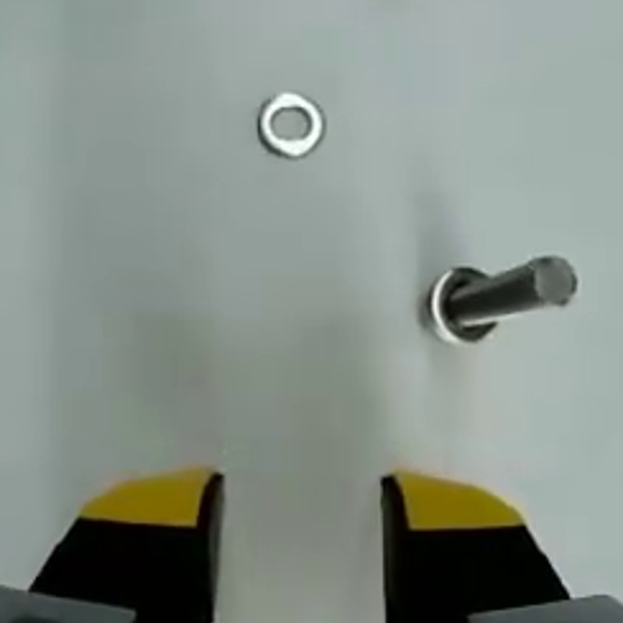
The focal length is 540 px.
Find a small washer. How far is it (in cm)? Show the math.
Position in the image: (292, 146)
Edge pixels: (259, 125), (322, 125)
Size in pixels = 322 - 259 = 63 px
Real size ~ 1.8 cm
Distance from the camera = focal length * real size / size in pixels = 540 * 1.8 / 63 = 15.4 cm
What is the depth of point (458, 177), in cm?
15.0
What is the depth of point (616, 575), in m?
0.125
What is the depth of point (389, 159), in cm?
15.1
